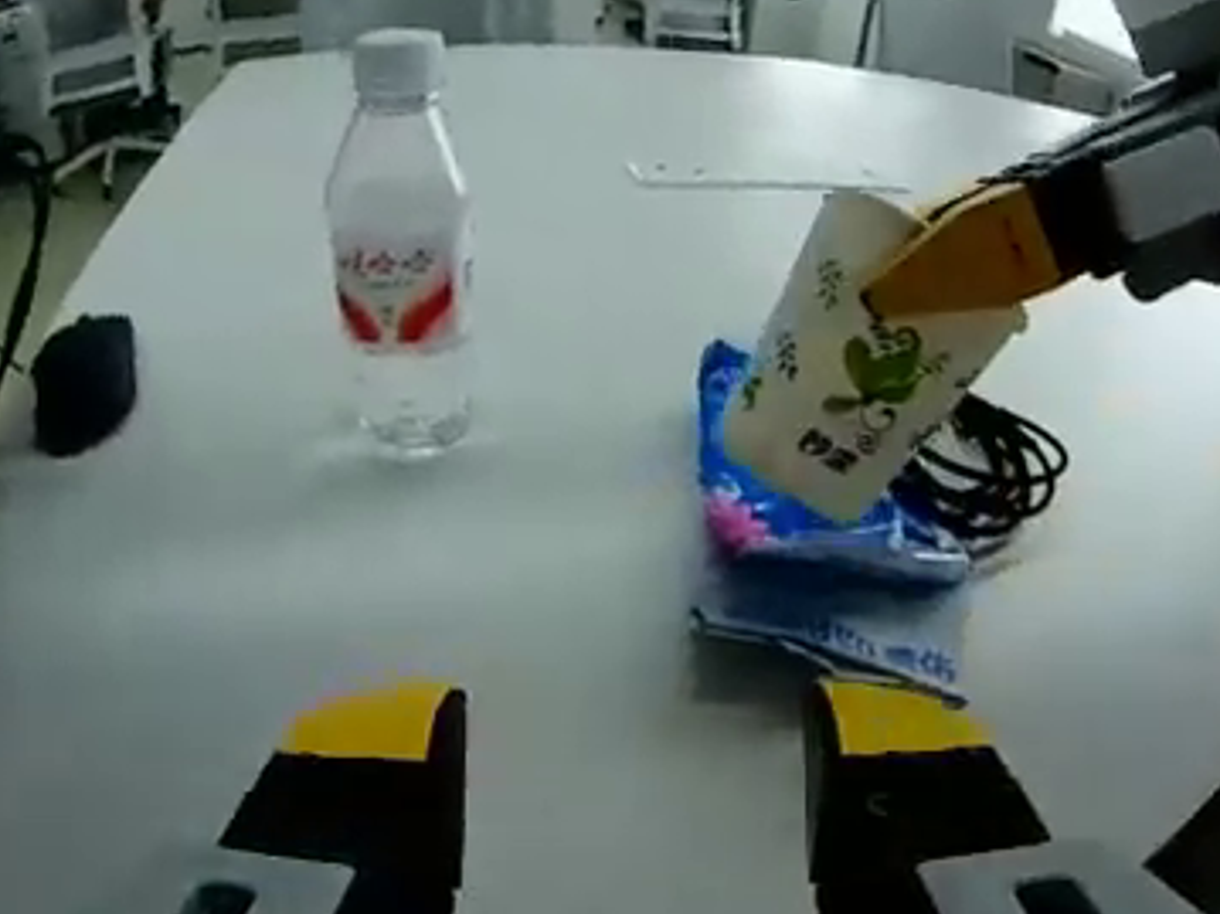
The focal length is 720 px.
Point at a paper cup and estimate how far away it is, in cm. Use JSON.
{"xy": [837, 399], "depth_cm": 18.7}
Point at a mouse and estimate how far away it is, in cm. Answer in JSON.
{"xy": [90, 358], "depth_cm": 28.3}
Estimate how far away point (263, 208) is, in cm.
48.9
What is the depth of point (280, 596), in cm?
23.4
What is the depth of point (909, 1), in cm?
320.0
